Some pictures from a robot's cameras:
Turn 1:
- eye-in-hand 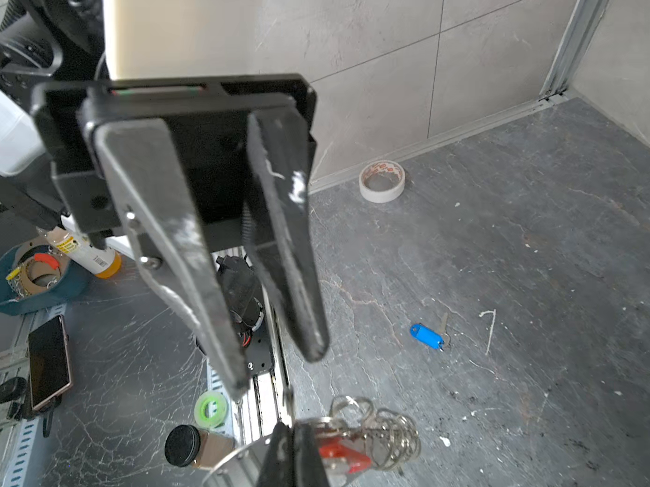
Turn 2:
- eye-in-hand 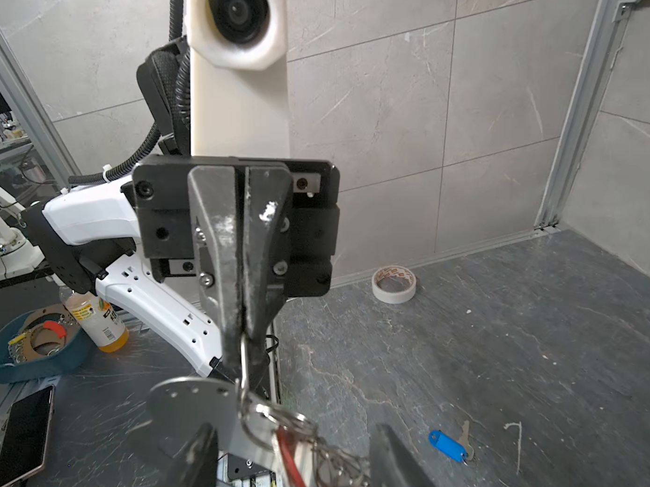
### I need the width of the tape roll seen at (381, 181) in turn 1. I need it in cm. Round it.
9 cm

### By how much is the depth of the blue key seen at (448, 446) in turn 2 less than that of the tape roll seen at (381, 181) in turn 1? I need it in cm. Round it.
23 cm

